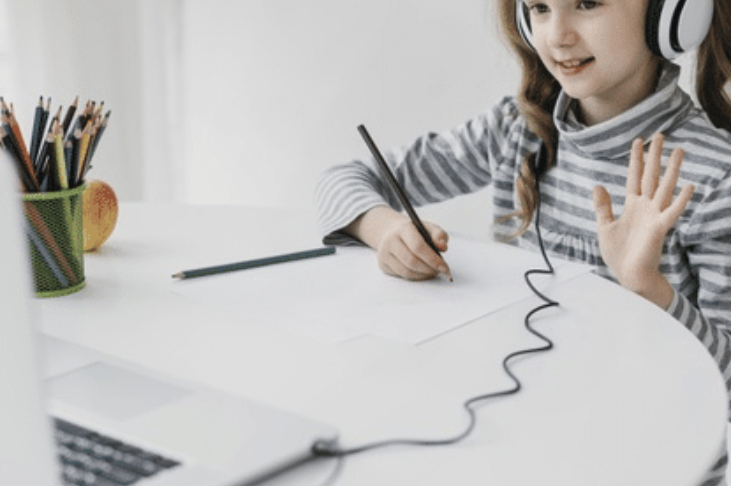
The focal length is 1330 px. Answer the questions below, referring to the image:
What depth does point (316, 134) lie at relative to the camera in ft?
8.89

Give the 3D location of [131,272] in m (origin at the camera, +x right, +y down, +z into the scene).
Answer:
(-0.23, 0.03, 1.27)

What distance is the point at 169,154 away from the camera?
2.55m

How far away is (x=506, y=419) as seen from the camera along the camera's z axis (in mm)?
930

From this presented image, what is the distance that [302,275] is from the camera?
1.27 meters

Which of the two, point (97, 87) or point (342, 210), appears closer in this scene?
point (342, 210)

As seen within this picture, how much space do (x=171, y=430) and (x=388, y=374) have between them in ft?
0.67

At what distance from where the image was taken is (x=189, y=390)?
95 centimetres

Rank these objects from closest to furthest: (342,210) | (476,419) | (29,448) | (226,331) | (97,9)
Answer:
(29,448)
(476,419)
(226,331)
(342,210)
(97,9)

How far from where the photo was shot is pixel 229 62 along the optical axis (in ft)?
9.08

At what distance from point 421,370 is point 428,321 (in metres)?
0.12

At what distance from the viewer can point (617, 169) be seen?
147 centimetres

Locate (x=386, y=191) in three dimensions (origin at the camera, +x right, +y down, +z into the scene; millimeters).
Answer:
(25, -62, 1573)

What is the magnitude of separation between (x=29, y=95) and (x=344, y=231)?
1.02 meters

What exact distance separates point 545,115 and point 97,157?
107 cm

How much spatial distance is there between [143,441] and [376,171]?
78 centimetres

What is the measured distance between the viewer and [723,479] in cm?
132

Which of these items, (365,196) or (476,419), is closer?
(476,419)

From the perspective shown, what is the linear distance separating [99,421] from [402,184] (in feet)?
2.70

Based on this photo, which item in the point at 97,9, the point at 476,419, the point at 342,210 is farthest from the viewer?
the point at 97,9

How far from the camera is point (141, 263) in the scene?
51.2 inches

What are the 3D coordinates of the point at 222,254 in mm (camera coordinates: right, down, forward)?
(-143, 12, 1328)

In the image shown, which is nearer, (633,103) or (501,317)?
(501,317)
